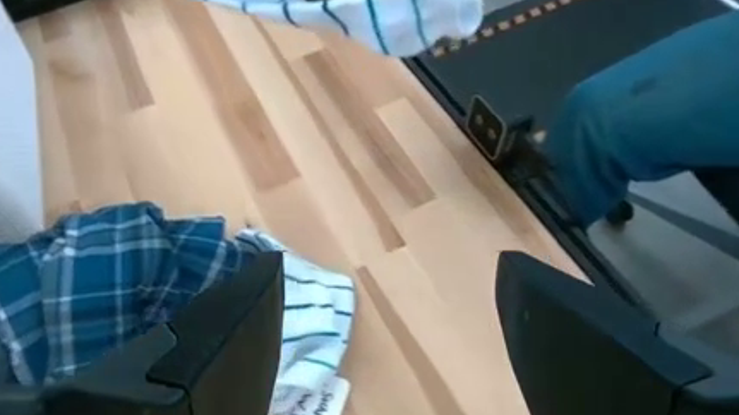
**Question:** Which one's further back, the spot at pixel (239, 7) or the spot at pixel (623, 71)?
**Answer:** spot at pixel (623, 71)

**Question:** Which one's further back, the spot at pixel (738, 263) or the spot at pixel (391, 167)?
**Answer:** spot at pixel (738, 263)

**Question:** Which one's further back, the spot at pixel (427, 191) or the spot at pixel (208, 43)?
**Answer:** spot at pixel (208, 43)

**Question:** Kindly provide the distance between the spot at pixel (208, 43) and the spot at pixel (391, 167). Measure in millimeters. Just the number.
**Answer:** 253

